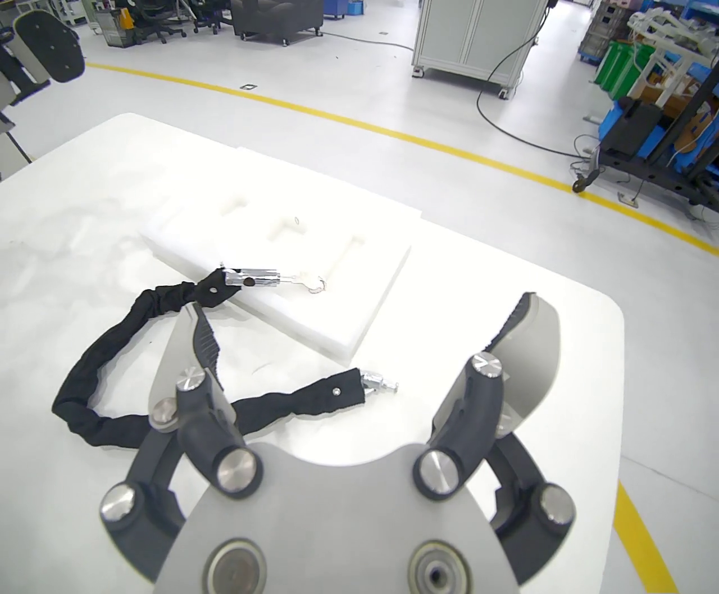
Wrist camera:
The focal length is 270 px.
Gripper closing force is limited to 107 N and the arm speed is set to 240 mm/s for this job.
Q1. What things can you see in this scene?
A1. Gripper, table, foam tray, fabric-covered chain lock, office chairs, cabinet, cart, floor lines

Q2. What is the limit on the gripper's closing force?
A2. The gripper's closing force is limited to 107 N.

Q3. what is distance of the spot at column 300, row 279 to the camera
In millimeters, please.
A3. ~293 mm.

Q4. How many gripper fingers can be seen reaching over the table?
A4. Two gripper fingers are visible.

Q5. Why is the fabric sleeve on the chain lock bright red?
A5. It isn't red; the fabric sleeve is black.

